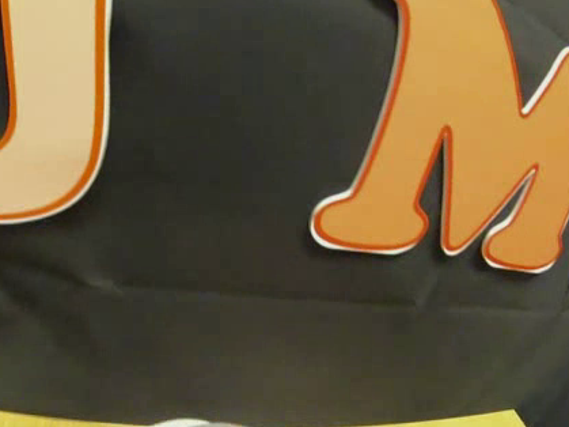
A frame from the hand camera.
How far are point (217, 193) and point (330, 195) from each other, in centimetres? 10.1 centimetres
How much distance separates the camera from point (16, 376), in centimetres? 43.2 centimetres
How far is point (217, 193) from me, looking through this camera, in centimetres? 36.4 centimetres
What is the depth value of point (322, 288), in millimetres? 449 millimetres
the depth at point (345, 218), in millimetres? 404 millimetres
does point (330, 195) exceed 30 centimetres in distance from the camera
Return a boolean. true
